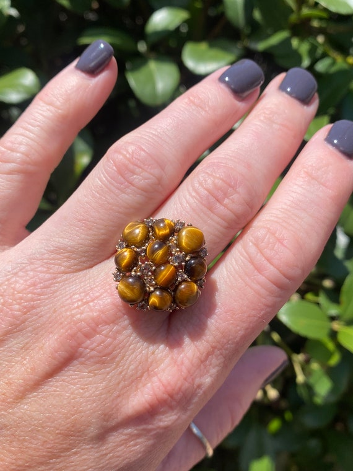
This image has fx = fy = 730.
distance from camera to the silver band ring at pixel [202, 439]? Use a full sentence. Relative to the camera, the silver band ring at pixel [202, 439] sits at a depth of 21 cm.
distance from camera to the tiger's eye ring at pixel [160, 264]? Use a full sentence. Relative to the camera, the tiger's eye ring at pixel [160, 264] sits at a depth of 18 cm.
distance from camera to the brown gemstone at pixel [131, 289]? Use a full sentence. Relative to the camera, the brown gemstone at pixel [131, 289] sits at a depth of 18 cm.
the tiger's eye ring at pixel [160, 264] broader than 1 cm
True or false? True.
